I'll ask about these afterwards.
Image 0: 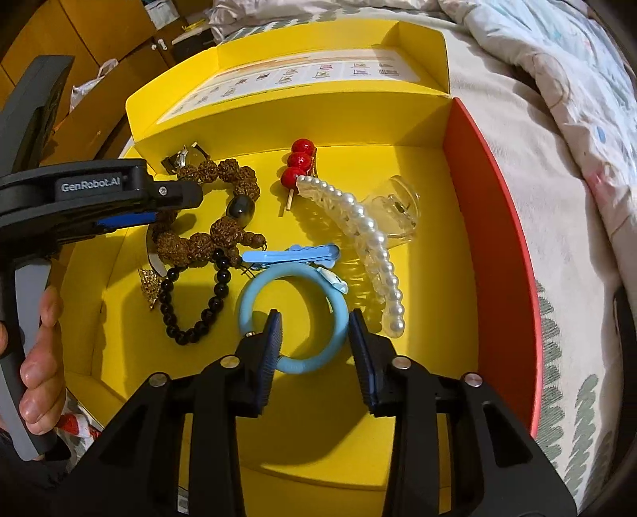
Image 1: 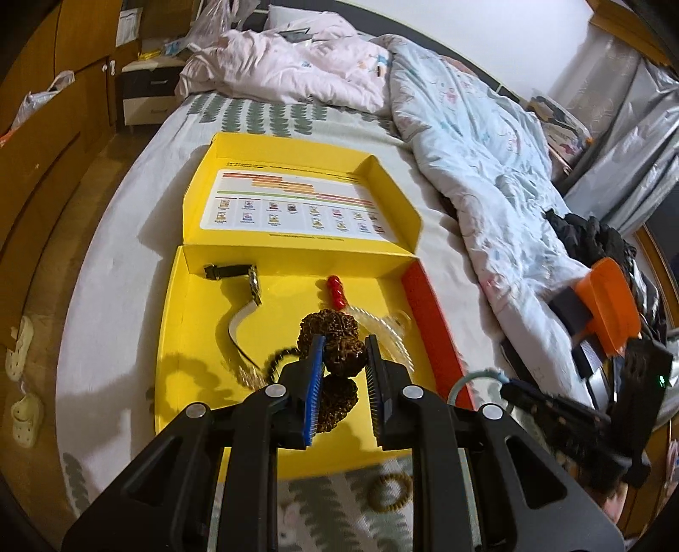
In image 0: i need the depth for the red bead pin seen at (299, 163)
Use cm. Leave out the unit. 17.4
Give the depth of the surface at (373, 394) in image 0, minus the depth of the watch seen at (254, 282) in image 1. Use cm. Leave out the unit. -22.8
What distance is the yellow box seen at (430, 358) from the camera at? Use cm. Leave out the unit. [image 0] 11.4
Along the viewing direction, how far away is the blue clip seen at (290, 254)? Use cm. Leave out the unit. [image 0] 14.3
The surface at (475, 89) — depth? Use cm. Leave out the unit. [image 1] 94.4
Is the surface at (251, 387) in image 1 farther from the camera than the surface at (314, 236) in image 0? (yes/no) yes
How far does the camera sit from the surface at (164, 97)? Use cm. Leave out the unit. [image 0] 22.8
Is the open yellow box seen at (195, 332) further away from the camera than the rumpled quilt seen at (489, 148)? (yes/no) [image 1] no
